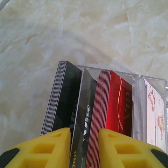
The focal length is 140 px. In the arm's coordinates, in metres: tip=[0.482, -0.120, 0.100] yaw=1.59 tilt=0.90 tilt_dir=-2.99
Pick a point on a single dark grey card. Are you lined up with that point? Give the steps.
Single dark grey card: at (85, 105)
Going straight down, the gripper lands at: (88, 137)
Offset right in the picture ~ -0.001 m
Offset up in the picture ~ 0.028 m
Picture right, in the arm's axes = (cos(yaw), sin(yaw)) = (cos(1.59), sin(1.59)) = (-0.019, 1.000)
Picture up, in the arm's axes = (-sin(yaw), cos(yaw)) = (-1.000, -0.019)
Move = offset right * picture right + offset up * picture up = -0.001 * (-0.019, 1.000) + 0.028 * (-1.000, -0.019) = (-0.028, -0.002) m
Target = tip + move = (0.482, -0.120) + (-0.028, -0.002) = (0.454, -0.122) m
Length of the move = sqrt((-0.028)**2 + (-0.002)**2) = 0.028 m
Lined up (within 0.02 m)? 0.028 >= 0.02, so no
